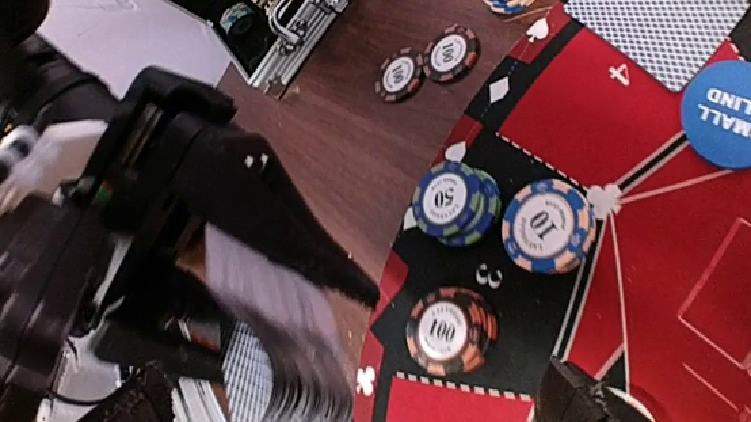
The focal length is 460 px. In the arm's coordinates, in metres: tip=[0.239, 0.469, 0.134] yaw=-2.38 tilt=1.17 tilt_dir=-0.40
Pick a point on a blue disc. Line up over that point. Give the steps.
Blue disc: pixel (731, 101)
Spot straight below the gripper: (358, 397)
Error right in the picture ≈ 0.111 m
Error up in the picture ≈ 0.090 m
Picture right, in the arm's axes = (cos(yaw), sin(yaw)) = (cos(-2.38), sin(-2.38)) = (-0.724, -0.690)
Picture up, in the arm's axes = (-sin(yaw), cos(yaw)) = (0.690, -0.724)
Move = error right × picture right + error up × picture up = 0.111 × (-0.724, -0.690) + 0.090 × (0.690, -0.724) = (-0.018, -0.142) m
New position = tip + move = (0.239, 0.469) + (-0.018, -0.142) = (0.221, 0.327) m
Distance to move = √((-0.018)² + (-0.142)²) = 0.143 m
Lined up before the move (within 0.02 m)? 0.143 ≥ 0.02, so no
